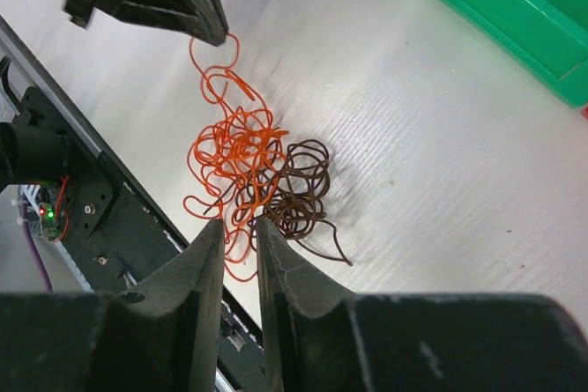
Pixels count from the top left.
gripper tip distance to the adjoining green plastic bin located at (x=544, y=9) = 17.4 cm
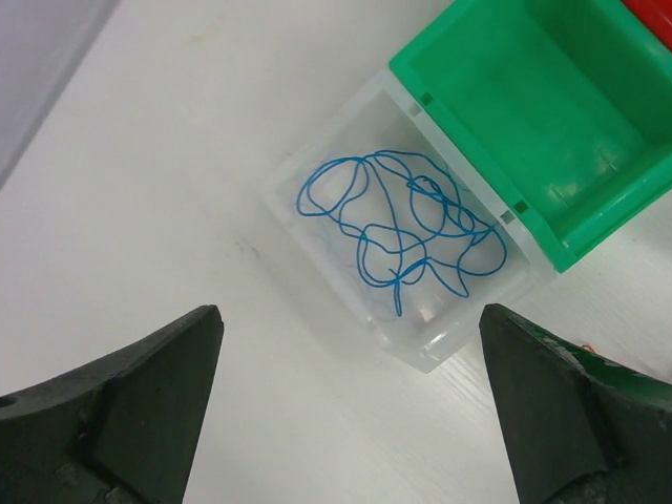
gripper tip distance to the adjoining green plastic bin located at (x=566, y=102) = 27.6 cm
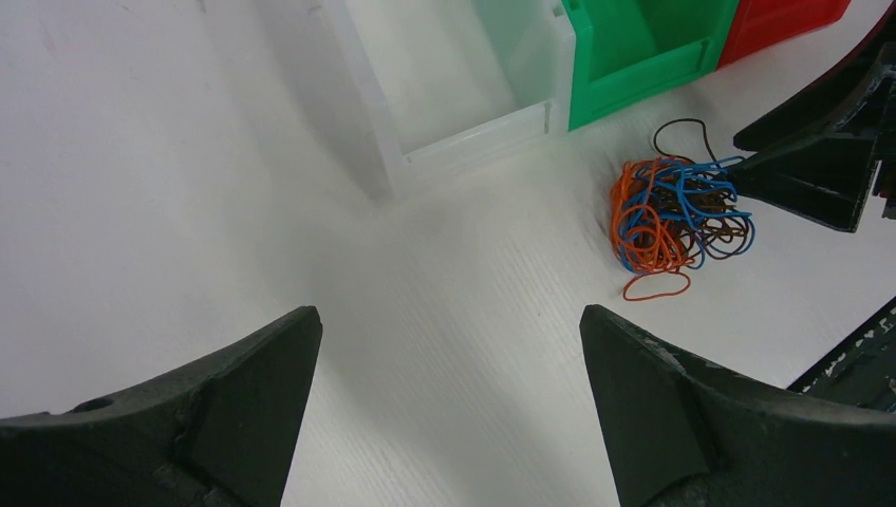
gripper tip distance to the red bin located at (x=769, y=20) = 32.0 cm
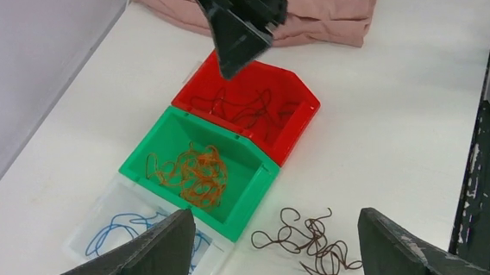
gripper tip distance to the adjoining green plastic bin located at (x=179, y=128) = 44.2 cm
